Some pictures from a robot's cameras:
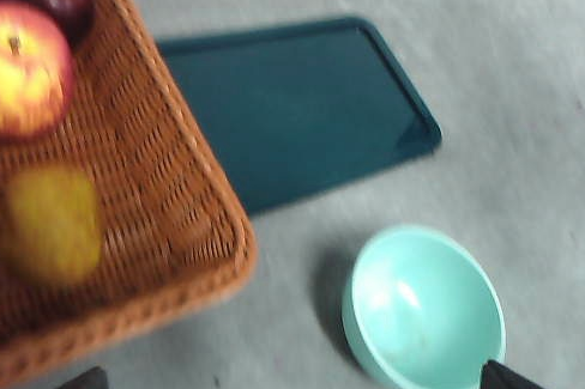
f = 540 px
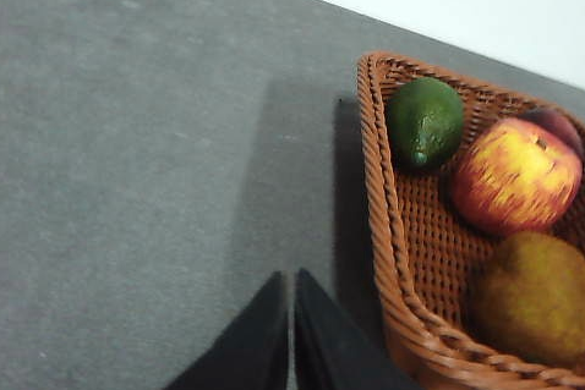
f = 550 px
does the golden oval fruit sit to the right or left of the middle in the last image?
Right
